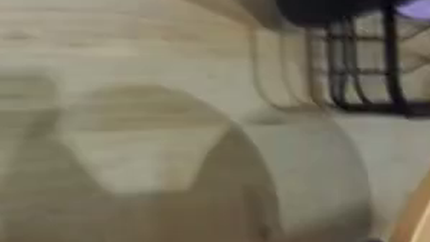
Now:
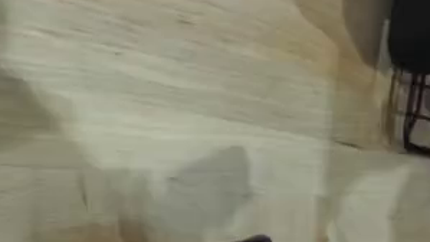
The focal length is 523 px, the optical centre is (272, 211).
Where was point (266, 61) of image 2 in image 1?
[136, 55]
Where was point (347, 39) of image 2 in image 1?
[235, 7]
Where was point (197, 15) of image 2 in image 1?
[32, 24]
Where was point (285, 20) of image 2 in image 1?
[149, 5]
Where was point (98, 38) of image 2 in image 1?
out of view
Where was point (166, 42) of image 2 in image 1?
out of view
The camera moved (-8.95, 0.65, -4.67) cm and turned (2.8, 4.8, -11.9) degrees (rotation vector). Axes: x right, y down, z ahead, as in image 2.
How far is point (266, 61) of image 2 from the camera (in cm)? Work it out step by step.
Same point in image 1: (136, 55)
Lens distortion: small
Without the rotation = (136, 55) rotated by (-2.8, -4.8, 11.9) degrees = (124, 50)
Disparity in x = 124 - 266 = -142 px
Pixels from centre = 124 - 272 = -148 px
Depth = (focal length × move right - pixels from centre × move ahead) / disparity = (523 × (-8.95) - (-148) × (-4.67)) / (-142) = (-4680.85 - 691.16) / (-142) = -5372.01 / (-142) = 37.8 cm
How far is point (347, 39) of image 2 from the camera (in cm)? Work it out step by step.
Same point in image 1: (235, 7)
Lens distortion: small
Without the rotation = (235, 7) rotated by (-2.8, -4.8, 11.9) degrees = (232, 27)
Disparity in x = 232 - 347 = -115 px
Pixels from centre = 232 - 272 = -40 px
Depth = (focal length × move right - pixels from centre × move ahead) / disparity = (523 × (-8.95) - (-40) × (-4.67)) / (-115) = (-4680.85 - 186.8) / (-115) = -4867.65 / (-115) = 42.3 cm
